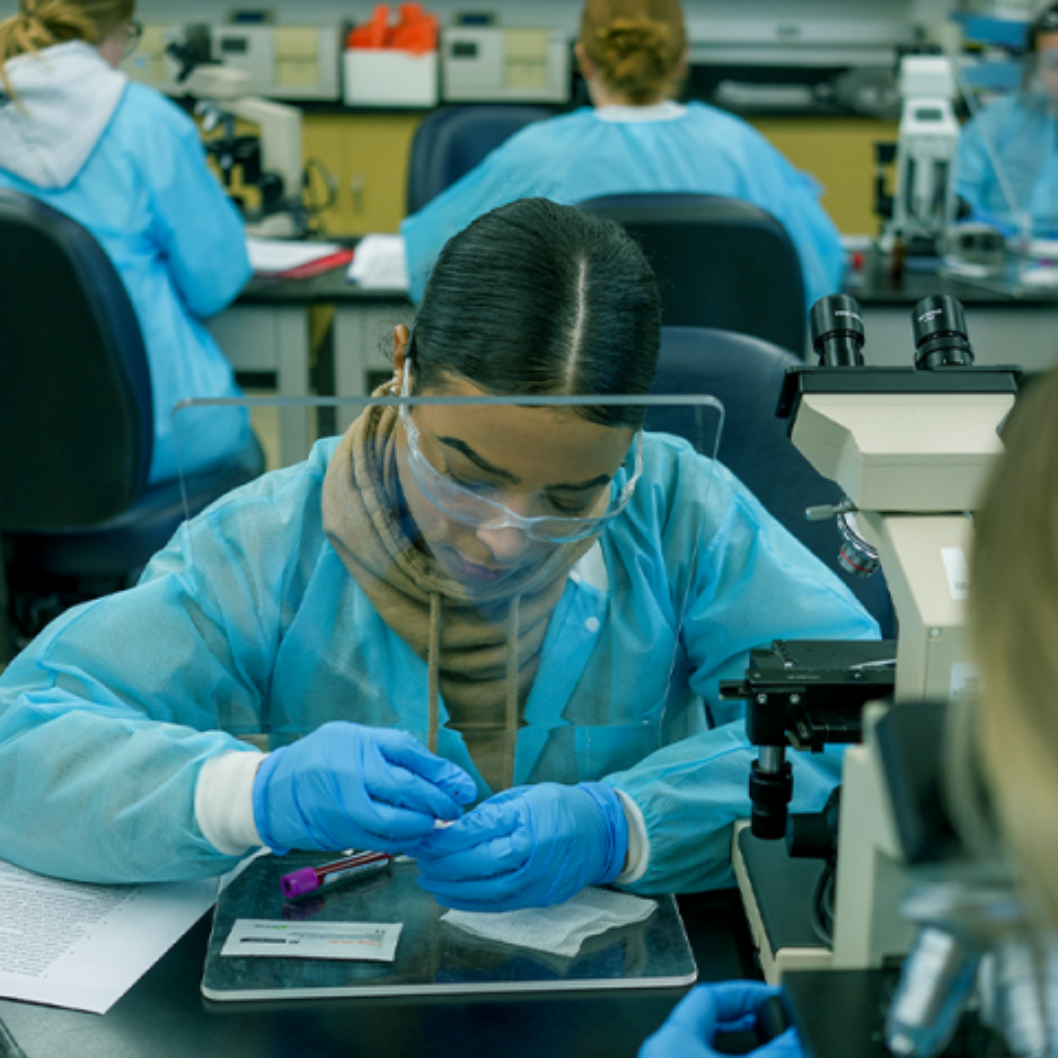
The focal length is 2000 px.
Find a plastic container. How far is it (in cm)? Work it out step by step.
Pixel: (389, 78)
Opposite edges: (344, 76), (435, 80)
Span in the image = √((435 - 344)² + (80 - 76)²) = 91 px
True span ≈ 21.0 cm
Depth = focal length · true span / span in the image = 2000 · 21.0 / 91 = 461.5 cm
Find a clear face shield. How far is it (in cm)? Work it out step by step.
Pixel: (455, 571)
Opposite edges: (159, 558), (697, 585)
Span in the image = √((697 - 159)² + (585 - 558)²) = 539 px
True span ≈ 37.7 cm
Depth = focal length · true span / span in the image = 2000 · 37.7 / 539 = 139.9 cm
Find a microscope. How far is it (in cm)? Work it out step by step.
Pixel: (854, 686)
Opposite edges: (807, 964), (926, 303)
Span in the image = √((926 - 807)² + (964 - 303)²) = 672 px
True span ≈ 41.9 cm
Depth = focal length · true span / span in the image = 2000 · 41.9 / 672 = 124.7 cm
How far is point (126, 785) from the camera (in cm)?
137.1
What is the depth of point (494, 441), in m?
1.349
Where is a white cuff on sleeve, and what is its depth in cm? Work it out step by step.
Pixel: (228, 803)
Opposite edges: (228, 854), (232, 752)
Span in the image = √((232 - 228)² + (854 - 752)²) = 102 px
True span ≈ 6.8 cm
Depth = focal length · true span / span in the image = 2000 · 6.8 / 102 = 133.3 cm
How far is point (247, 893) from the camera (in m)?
1.373
